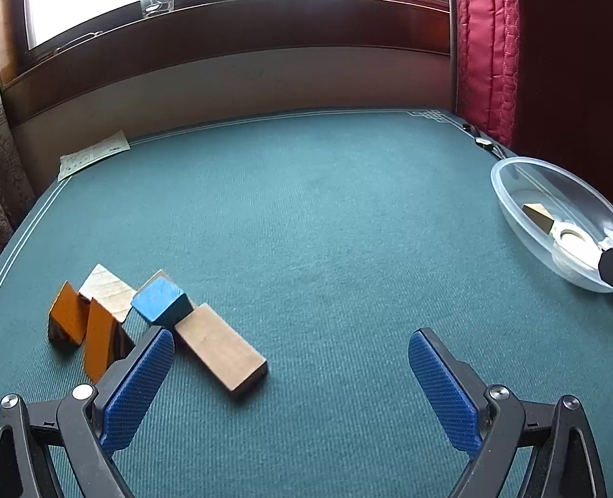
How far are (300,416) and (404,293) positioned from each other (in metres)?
0.112

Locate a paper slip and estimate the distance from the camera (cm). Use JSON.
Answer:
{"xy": [93, 155], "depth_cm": 41.6}

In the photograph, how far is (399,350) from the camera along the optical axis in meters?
0.173

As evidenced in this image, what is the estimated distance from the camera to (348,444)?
0.132 m

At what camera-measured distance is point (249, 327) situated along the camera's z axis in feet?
0.620

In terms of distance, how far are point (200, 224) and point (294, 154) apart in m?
0.167

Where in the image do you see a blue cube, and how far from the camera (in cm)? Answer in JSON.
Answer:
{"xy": [158, 301], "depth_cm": 16.9}

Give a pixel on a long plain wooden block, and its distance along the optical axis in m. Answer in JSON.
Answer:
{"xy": [220, 349], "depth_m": 0.161}

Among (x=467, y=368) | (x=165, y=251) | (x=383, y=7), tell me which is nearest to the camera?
(x=467, y=368)

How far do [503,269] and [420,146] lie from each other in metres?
0.246

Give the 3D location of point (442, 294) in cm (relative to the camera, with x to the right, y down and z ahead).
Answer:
(10.2, 3.4, 20.4)

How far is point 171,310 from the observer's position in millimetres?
170

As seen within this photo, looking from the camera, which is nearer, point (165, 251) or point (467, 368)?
point (467, 368)

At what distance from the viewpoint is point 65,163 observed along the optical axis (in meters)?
0.411

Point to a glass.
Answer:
(156, 3)

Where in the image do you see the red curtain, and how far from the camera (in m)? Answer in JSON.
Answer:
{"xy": [487, 28], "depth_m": 0.340}

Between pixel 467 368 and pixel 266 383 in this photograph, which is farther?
pixel 266 383

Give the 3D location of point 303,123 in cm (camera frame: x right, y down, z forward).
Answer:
(-0.4, -20.6, 46.1)

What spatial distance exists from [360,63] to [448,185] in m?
0.367

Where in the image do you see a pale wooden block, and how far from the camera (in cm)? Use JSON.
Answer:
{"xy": [108, 291], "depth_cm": 18.7}

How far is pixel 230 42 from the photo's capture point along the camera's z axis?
1.469 feet

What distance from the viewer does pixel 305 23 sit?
450 mm

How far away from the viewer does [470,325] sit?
182 mm
